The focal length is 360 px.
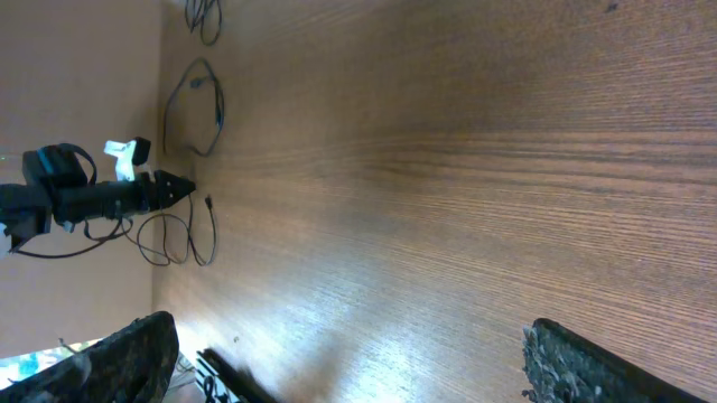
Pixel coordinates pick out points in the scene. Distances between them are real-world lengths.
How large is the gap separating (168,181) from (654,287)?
65.8cm

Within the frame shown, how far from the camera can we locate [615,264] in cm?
21.7

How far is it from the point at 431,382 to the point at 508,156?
198 mm

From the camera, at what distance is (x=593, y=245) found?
0.738ft

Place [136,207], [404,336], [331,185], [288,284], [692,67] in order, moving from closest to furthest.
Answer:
[692,67]
[404,336]
[331,185]
[288,284]
[136,207]

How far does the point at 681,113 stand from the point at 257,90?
47.8 cm

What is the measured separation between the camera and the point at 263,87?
20.39 inches

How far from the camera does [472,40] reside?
286mm

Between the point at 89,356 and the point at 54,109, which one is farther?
the point at 54,109

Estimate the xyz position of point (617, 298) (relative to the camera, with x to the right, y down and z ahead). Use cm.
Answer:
(15.7, 5.9, 21.6)

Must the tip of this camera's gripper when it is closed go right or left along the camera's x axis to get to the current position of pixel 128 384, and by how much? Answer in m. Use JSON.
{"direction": "left", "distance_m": 0.048}

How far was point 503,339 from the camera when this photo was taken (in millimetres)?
265

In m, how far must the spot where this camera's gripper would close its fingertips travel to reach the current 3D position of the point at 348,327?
0.306

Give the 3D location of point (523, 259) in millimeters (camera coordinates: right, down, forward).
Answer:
(119, 41, 256)

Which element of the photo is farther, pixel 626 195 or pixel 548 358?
pixel 626 195

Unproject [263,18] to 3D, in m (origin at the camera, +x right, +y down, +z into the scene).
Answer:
(-0.132, -0.262, 0.521)

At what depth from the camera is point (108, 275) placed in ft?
2.766

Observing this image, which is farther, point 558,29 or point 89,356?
point 558,29

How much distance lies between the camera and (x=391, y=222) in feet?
1.129

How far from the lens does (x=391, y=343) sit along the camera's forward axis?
13.48 inches

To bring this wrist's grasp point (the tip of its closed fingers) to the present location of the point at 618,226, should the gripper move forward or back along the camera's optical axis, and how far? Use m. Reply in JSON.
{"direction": "forward", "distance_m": 0.121}

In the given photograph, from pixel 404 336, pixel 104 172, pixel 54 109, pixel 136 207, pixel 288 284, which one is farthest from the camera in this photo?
pixel 104 172

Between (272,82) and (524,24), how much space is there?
34.0 centimetres

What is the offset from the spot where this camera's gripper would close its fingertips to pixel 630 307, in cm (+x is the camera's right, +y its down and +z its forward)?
(16.1, 2.8, 11.6)

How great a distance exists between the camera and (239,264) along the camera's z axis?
565mm

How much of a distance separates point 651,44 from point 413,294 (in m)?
0.240

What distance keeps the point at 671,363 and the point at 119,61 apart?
1.029 m
